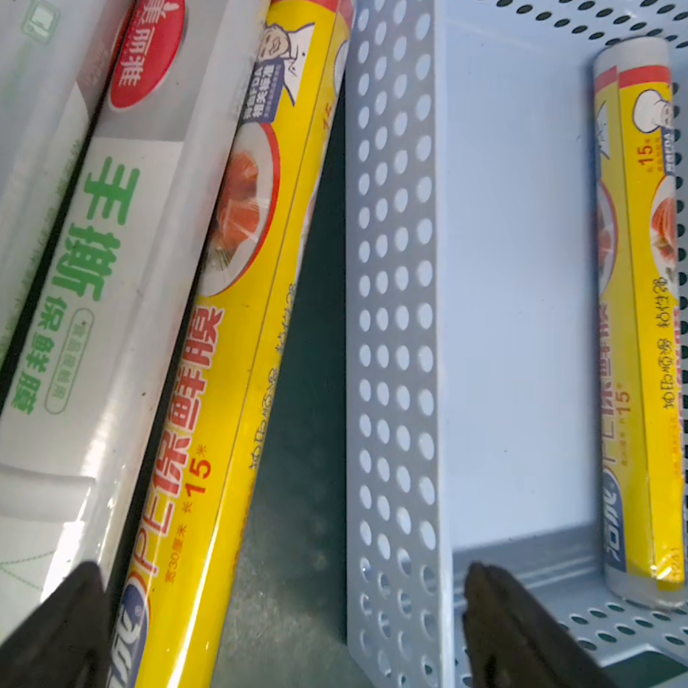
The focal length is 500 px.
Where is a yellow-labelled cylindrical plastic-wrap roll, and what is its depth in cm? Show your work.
Position in the image: (637, 240)
Endpoints: (635, 38), (643, 602)
Size in the image = √((643 - 635)² + (602 - 38)²) = 564 px
Real size ≈ 30.4 cm
Distance = focal length × real size / size in the image = 500 × 30.4 / 564 = 27.0 cm
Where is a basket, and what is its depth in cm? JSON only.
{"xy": [485, 24], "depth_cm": 28.5}
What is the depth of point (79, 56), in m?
0.162
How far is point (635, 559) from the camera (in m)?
0.279
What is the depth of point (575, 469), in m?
0.303
